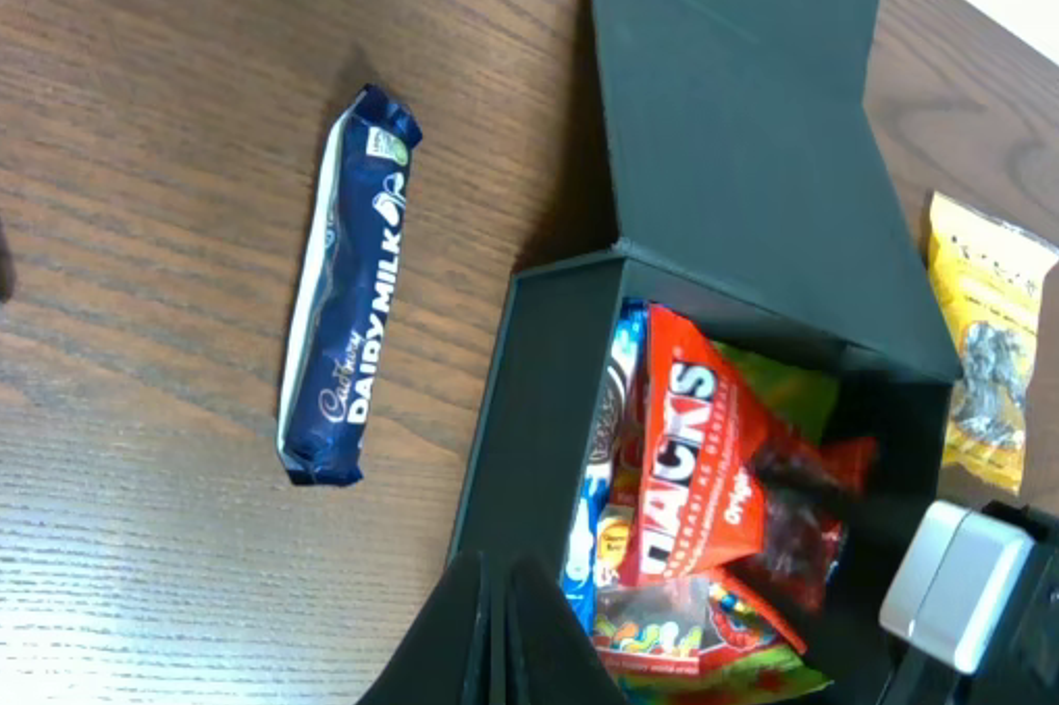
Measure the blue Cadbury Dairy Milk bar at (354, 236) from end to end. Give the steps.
Physical size ~ 14.7 cm
Opposite edges: (311, 484), (380, 92)
Size in pixels = sqrt((380 - 311)**2 + (484 - 92)**2) = 398 px
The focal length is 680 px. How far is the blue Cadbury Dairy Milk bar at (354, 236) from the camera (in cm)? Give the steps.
Distance from the camera = focal length * physical size / size in pixels = 680 * 14.7 / 398 = 25.1 cm
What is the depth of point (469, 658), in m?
0.065
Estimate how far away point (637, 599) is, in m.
0.295
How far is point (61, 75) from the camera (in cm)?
22.9
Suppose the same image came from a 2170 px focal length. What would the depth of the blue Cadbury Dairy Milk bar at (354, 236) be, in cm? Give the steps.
Distance from the camera = focal length * physical size / size in pixels = 2170 * 14.7 / 398 = 80.1 cm
